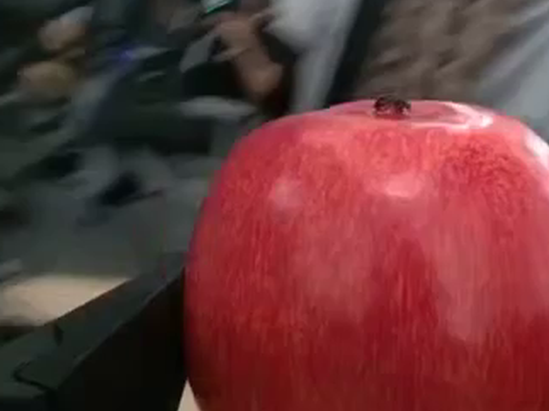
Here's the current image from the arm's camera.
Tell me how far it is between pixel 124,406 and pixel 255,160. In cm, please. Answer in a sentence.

From pixel 124,406 to pixel 255,160 it is 4.0 cm.

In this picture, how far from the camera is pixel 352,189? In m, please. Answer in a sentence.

The range from the camera to pixel 352,189 is 0.077 m.

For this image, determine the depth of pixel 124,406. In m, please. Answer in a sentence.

Seen from the camera, pixel 124,406 lies at a depth of 0.080 m.

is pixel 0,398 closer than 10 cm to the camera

yes

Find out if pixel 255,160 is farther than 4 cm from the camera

yes

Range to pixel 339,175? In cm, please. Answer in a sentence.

Relative to the camera, pixel 339,175 sits at a depth of 7.8 cm.

